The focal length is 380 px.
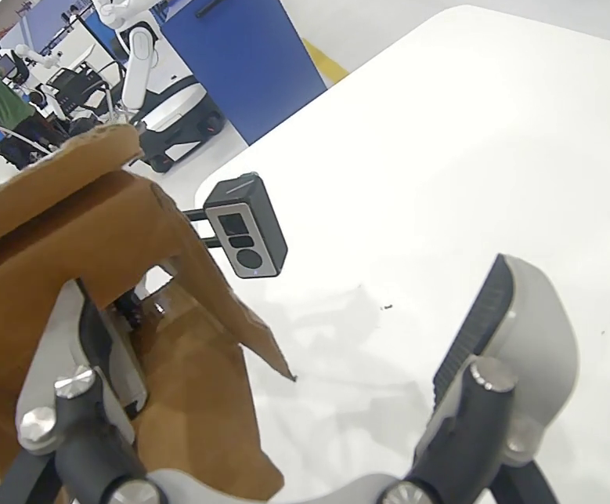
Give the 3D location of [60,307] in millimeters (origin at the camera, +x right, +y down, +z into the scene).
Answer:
(-69, 16, 99)

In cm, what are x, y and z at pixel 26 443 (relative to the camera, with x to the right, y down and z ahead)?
(-5.8, 4.0, 7.0)

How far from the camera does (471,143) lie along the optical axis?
0.466 metres

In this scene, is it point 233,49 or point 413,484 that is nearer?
point 413,484

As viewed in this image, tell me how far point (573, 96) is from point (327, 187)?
0.964 ft

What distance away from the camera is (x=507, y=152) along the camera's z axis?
1.424 ft

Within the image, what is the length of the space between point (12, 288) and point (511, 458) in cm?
13.0

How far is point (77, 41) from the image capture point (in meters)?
3.816

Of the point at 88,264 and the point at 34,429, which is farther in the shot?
the point at 88,264

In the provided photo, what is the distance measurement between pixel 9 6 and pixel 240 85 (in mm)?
5795

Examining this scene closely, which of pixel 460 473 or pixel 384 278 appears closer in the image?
pixel 460 473

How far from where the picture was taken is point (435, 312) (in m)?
0.359

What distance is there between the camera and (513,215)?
1.259ft

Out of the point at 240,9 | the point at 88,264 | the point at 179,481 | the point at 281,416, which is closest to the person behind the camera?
the point at 179,481

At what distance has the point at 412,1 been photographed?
2364mm

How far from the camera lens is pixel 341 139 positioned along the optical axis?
1.951 ft

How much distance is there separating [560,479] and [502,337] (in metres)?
0.244

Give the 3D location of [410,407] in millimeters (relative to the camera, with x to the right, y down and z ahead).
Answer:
(89, 128, 319)

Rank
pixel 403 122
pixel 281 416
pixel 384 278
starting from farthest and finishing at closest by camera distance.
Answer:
pixel 403 122 → pixel 384 278 → pixel 281 416

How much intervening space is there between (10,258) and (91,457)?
6.5 centimetres

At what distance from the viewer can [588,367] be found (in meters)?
0.283

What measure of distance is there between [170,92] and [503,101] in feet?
7.736

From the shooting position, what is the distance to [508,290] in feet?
0.292
